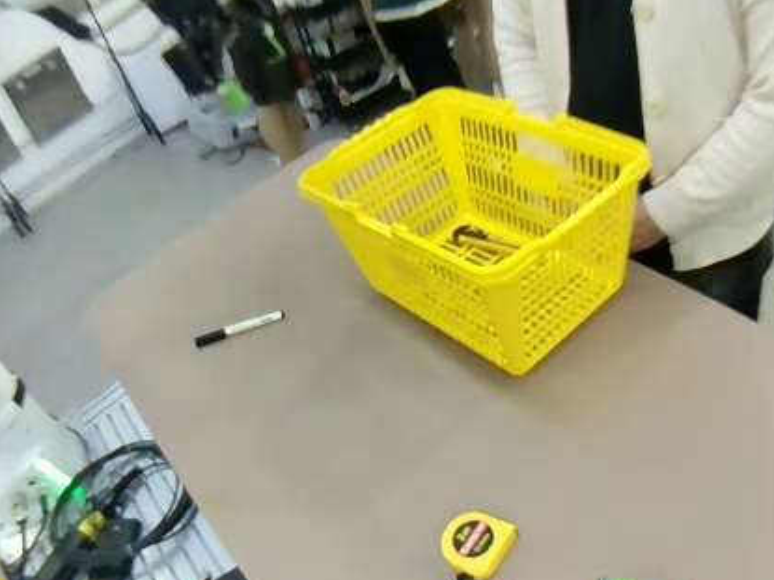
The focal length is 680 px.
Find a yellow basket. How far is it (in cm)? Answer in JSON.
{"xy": [483, 215], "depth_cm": 92.9}
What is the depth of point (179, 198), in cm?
333.3
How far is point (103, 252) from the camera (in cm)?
320.1
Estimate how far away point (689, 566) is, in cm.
54.7
